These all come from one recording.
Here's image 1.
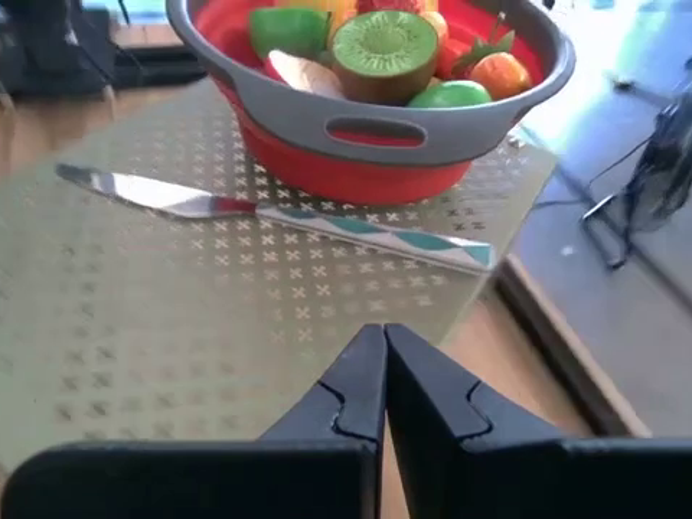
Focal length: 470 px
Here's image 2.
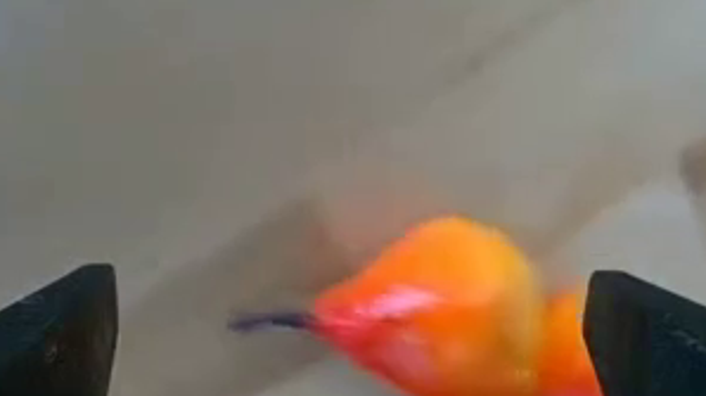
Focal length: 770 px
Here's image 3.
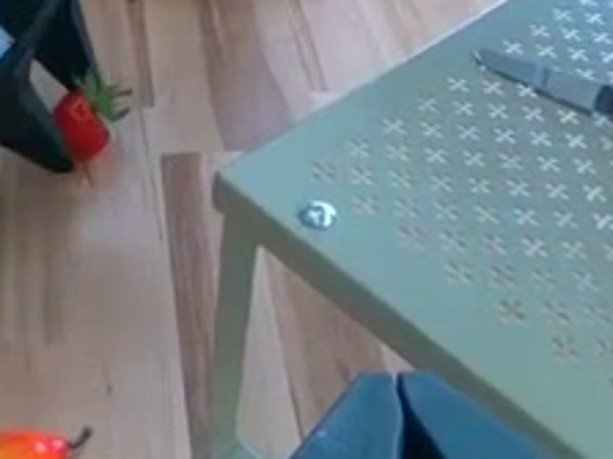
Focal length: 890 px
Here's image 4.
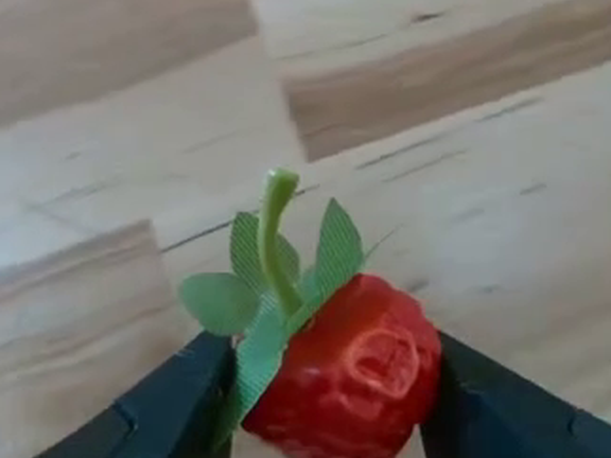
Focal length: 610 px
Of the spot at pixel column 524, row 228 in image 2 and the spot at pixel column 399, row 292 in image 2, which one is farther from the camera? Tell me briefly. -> The spot at pixel column 524, row 228 in image 2 sits farther back.
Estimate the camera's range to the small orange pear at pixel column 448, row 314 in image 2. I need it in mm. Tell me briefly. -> The depth is 124 mm.
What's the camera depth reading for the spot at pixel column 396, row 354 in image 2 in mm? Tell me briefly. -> Looks like 125 mm.
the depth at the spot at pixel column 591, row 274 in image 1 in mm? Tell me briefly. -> The spot at pixel column 591, row 274 in image 1 sits about 1661 mm away.
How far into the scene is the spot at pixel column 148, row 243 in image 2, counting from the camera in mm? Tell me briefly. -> 128 mm or so.
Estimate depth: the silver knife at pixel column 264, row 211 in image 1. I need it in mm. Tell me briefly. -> I'd say 237 mm.
